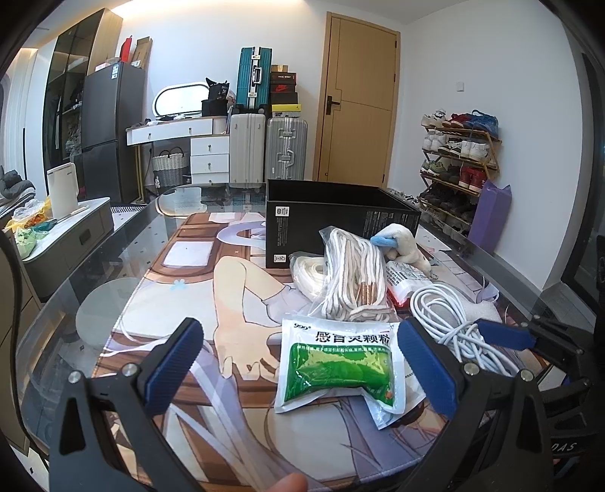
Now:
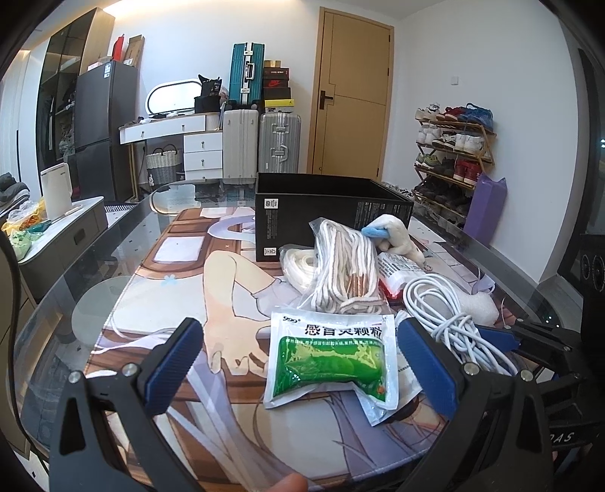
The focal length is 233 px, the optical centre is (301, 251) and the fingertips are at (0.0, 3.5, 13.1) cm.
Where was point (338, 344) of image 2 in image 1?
[348, 350]
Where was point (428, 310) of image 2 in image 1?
[435, 318]
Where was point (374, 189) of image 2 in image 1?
[382, 198]
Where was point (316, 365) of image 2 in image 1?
[326, 371]
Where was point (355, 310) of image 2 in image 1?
[364, 318]
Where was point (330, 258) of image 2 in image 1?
[340, 267]
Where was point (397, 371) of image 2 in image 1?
[404, 377]
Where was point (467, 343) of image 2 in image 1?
[474, 350]
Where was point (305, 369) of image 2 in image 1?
[316, 374]
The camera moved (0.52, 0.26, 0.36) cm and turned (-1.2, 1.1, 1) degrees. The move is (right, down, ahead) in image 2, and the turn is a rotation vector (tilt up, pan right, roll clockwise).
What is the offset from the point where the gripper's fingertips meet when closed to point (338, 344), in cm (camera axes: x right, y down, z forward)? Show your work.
Same point in image 1: (348, 350)
Lens distortion: small
With the camera's turn undone = (348, 350) rotated by (1.2, -1.1, -1) degrees = (345, 343)
Disparity in x = 345 - 338 = 7 px, too small to triangulate
Depth: about 12.8 cm
Right of the camera: about 2.2 cm
Down from the camera: about 5.4 cm
From the fingertips = (right, down, depth) - fingertips = (2.2, 5.4, 12.8) - (0.0, 3.5, 13.1) = (2.2, 1.9, -0.3) cm
Would closing now pinch that exact spot? maybe
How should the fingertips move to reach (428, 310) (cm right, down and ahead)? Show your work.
Same point in image 1: (435, 318)
Lens distortion: too large to triangulate
Depth: about 15.3 cm
Right of the camera: about 9.6 cm
Down from the camera: about 4.4 cm
From the fingertips = (right, down, depth) - fingertips = (9.6, 4.4, 15.3) - (0.0, 3.5, 13.1) = (9.6, 0.9, 2.2) cm
Would closing now pinch that exact spot? no
